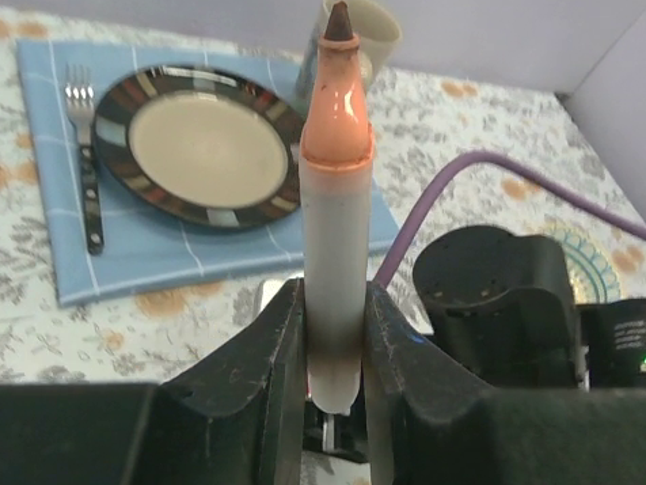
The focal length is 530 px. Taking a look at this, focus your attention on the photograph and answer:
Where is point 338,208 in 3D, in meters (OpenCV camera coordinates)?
(0.003, -0.007, 0.104)

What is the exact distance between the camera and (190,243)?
479 millimetres

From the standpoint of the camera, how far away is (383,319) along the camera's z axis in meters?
0.110

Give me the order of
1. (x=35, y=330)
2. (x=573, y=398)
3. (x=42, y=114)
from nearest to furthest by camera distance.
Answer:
(x=573, y=398) → (x=35, y=330) → (x=42, y=114)

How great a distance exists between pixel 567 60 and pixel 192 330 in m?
0.808

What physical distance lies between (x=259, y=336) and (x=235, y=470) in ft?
0.159

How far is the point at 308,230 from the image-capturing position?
0.363 feet

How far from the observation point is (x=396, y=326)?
0.107 m

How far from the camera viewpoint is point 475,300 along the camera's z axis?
0.237 metres

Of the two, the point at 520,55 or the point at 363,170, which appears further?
the point at 520,55

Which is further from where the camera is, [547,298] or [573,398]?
[547,298]

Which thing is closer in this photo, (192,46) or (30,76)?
(30,76)

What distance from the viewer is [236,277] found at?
480 millimetres

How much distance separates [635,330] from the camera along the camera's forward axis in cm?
26.6

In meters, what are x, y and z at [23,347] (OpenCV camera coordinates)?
(-0.212, 0.074, 0.383)

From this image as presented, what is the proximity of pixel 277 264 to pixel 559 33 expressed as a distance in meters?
0.663

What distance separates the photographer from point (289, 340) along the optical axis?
101mm

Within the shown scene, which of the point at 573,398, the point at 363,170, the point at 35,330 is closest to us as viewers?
the point at 573,398

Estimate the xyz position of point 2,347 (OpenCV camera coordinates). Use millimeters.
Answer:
(-224, 73, 378)

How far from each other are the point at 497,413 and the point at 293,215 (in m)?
0.513

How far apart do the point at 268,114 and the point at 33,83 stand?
0.232m

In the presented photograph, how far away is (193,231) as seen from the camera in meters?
0.489

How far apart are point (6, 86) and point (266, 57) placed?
30.1 centimetres
